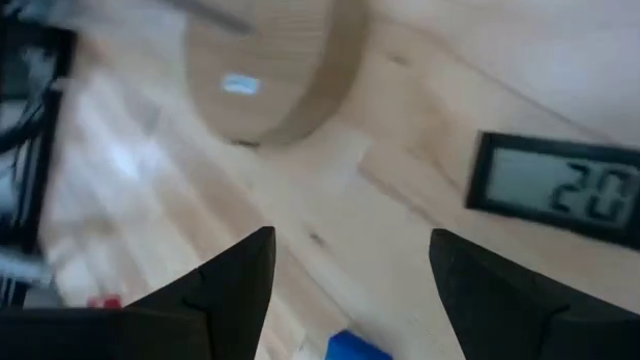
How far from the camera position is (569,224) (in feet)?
0.42

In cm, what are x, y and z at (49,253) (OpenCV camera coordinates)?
(-47.6, 12.9, 58.9)

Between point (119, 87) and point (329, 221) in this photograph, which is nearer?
point (329, 221)

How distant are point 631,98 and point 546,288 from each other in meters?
0.11

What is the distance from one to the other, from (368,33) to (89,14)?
18.36 inches

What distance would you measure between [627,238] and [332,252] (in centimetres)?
14.3

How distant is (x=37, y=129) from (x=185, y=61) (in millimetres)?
455

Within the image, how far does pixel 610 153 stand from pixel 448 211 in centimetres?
6.9

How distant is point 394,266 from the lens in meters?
0.19

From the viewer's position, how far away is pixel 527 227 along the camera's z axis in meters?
0.15

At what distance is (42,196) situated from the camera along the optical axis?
606mm

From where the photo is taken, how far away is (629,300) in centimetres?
12.9

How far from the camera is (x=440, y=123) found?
17.4cm

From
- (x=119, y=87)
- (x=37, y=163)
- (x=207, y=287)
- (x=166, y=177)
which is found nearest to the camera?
(x=207, y=287)

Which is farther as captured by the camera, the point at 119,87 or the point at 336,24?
the point at 119,87

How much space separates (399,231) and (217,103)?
5.88 inches

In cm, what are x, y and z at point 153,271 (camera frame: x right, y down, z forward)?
(-17.8, 9.8, 35.8)

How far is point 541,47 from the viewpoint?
5.81 inches

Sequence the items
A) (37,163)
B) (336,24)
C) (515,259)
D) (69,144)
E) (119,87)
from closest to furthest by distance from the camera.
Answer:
(515,259), (336,24), (119,87), (69,144), (37,163)

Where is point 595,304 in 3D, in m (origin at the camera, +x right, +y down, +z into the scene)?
(0.050, 0.023, 0.060)

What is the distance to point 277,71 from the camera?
19.9 centimetres

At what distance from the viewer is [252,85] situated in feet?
0.70

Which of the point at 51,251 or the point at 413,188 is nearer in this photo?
the point at 413,188
